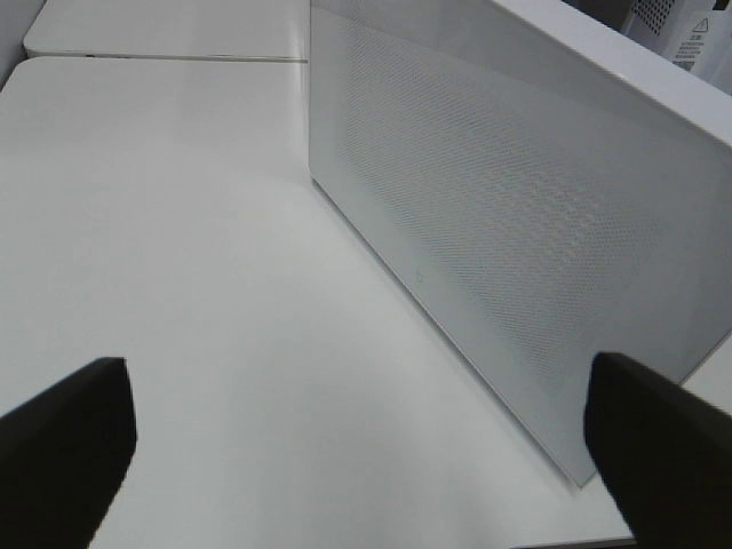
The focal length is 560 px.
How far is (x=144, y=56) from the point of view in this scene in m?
0.670

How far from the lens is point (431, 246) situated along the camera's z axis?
38.7 centimetres

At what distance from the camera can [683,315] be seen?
23.4 centimetres

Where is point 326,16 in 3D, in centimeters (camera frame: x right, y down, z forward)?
(-2.6, -16.4, 39.9)

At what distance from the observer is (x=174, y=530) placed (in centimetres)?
32.6

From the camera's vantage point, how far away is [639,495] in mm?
103

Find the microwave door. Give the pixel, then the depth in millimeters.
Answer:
(515, 230), 306 millimeters

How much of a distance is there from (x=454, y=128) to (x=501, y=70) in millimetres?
52

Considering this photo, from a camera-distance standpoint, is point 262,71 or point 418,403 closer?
point 418,403

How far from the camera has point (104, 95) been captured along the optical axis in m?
0.611

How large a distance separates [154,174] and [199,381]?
229 millimetres

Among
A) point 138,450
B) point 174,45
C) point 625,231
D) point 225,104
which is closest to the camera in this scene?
point 625,231

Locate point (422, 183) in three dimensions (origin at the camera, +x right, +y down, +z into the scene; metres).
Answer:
(0.038, -0.043, 0.367)

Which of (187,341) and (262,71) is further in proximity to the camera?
(262,71)

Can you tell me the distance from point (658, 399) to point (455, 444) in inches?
11.49

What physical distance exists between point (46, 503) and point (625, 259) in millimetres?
233

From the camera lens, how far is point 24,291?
432 mm

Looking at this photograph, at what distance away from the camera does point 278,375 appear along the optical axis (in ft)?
1.300
